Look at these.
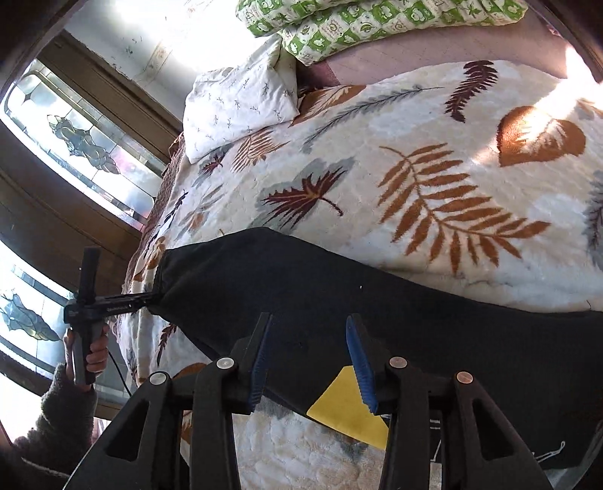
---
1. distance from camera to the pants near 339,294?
6.7 inches
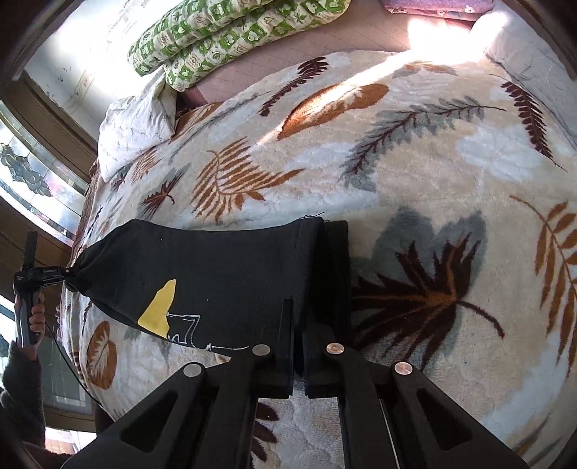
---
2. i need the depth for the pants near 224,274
6.8 inches
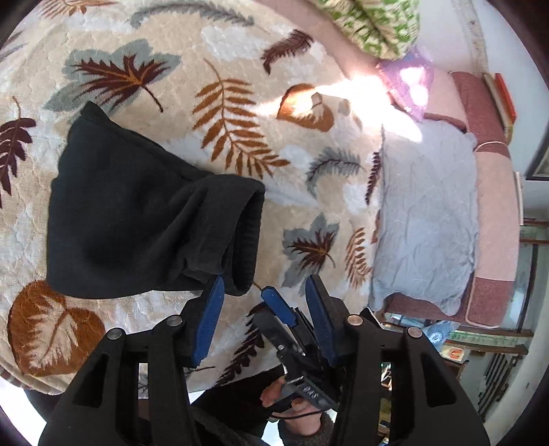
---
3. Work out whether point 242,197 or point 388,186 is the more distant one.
point 388,186
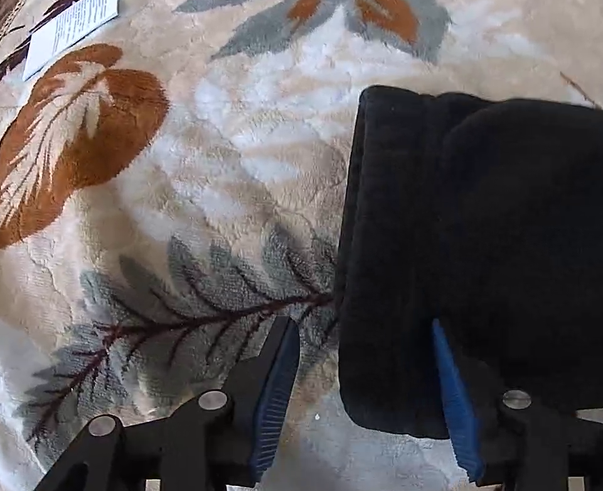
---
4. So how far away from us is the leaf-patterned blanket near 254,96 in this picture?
6.5 inches
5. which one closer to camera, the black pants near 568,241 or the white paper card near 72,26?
the black pants
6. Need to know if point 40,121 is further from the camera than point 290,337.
yes
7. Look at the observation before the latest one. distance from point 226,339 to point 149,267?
6.1 inches
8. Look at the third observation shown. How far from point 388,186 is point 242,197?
20.9 inches
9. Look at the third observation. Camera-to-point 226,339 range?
9.7 inches
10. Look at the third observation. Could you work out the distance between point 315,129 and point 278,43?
7.6 inches
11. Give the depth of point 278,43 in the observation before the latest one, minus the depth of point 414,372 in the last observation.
7.2 inches
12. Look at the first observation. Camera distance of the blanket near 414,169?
8.0 inches
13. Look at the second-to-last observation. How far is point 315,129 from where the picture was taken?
13.9 inches
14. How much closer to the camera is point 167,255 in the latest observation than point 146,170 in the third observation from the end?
10.9 inches
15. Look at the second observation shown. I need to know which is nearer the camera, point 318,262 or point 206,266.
point 318,262
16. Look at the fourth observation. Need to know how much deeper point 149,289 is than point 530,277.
1.4 inches
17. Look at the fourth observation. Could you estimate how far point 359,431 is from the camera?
4.9 inches
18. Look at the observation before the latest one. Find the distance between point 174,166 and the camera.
7.3 inches
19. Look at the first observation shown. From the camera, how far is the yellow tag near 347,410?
4.9 inches
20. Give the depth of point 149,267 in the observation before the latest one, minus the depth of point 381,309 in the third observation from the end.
1.0 inches
